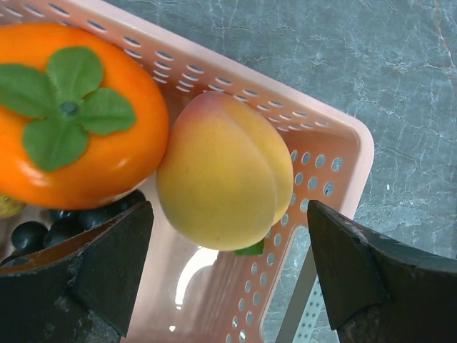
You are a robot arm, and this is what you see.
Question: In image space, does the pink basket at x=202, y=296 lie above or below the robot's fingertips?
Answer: Below

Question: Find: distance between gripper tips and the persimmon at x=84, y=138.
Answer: 7.6 cm

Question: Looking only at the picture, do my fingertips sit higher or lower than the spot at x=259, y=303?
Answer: Higher

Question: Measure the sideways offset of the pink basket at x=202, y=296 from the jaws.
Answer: Left by 2.2 cm

